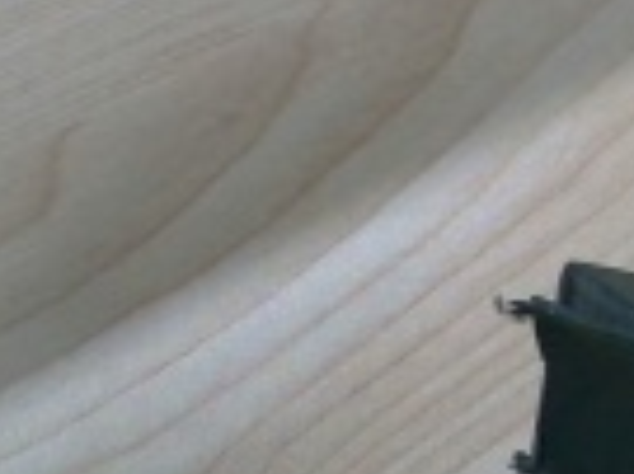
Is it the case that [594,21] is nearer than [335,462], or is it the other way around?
[335,462]

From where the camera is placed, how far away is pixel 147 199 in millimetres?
178

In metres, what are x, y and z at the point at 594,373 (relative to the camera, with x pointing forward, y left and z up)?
(0.101, -0.026, -0.013)

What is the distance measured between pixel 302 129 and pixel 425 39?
0.098 ft

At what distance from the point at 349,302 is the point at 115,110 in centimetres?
5.4

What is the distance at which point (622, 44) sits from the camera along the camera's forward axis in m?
0.205

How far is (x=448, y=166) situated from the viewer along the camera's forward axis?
0.622ft

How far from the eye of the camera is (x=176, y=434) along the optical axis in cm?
16.3

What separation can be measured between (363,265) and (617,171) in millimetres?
50

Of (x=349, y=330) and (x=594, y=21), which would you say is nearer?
(x=349, y=330)

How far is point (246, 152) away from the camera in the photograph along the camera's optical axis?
0.184 metres

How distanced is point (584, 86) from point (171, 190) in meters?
0.079

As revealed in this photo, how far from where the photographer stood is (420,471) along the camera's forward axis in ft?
0.547

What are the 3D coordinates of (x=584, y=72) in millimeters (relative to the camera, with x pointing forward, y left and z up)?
(202, -48, 29)

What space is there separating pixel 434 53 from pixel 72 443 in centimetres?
9.8

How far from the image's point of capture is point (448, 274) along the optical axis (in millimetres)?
181

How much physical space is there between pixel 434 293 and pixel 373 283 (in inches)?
0.42

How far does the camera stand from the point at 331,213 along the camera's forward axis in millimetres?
182

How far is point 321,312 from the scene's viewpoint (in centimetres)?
17.5

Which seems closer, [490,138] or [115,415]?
[115,415]

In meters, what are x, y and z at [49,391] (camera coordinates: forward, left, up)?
(0.162, 0.044, -0.025)
